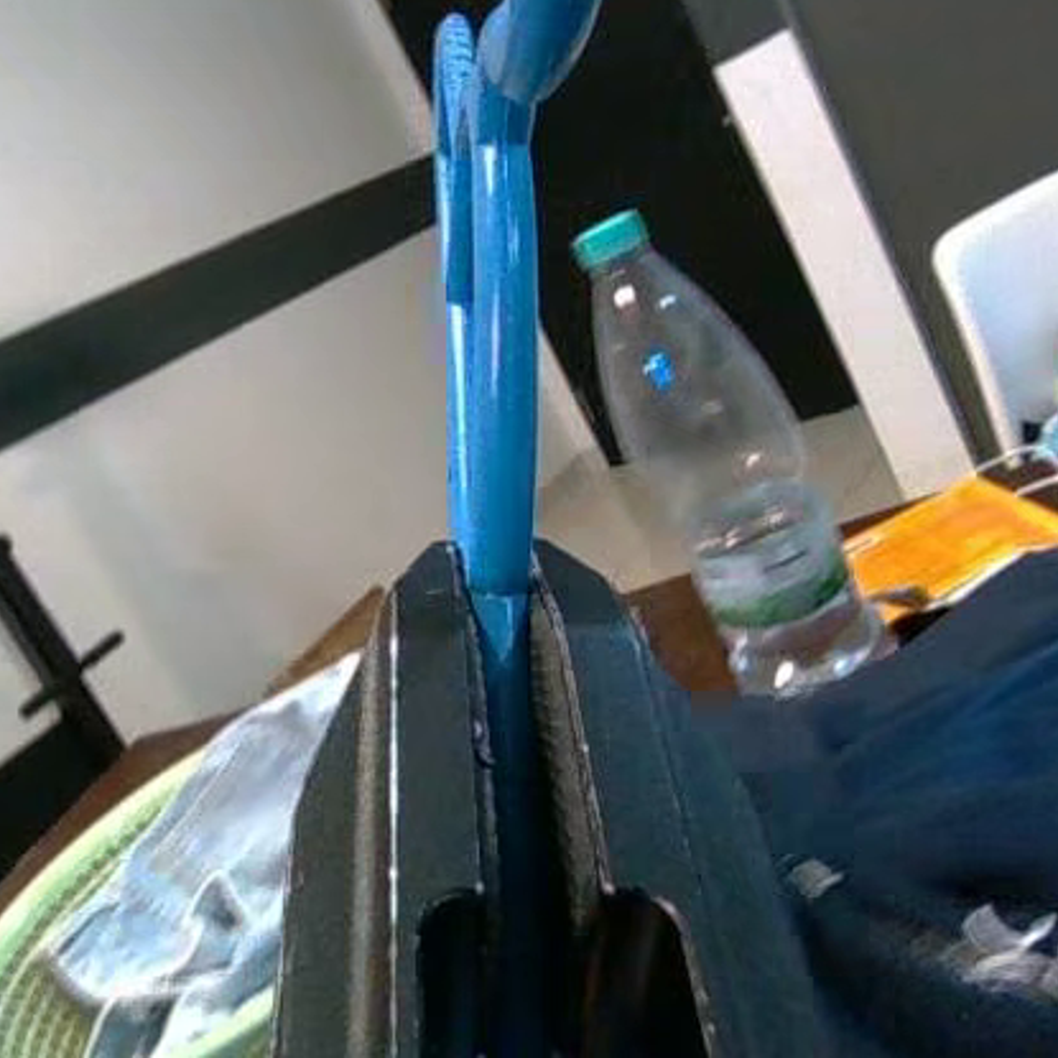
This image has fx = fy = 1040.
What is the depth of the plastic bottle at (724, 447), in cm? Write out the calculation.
True size ≈ 7.7 cm
Endpoints: (648, 486), (792, 414)
Apparent size = √((792 - 648)² + (486 - 414)²) = 161 px
Depth = focal length · true size / apparent size = 1040 · 7.7 / 161 = 49.7 cm
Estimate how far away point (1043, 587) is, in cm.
38.5
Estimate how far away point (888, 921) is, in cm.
20.7
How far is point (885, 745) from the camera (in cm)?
30.3
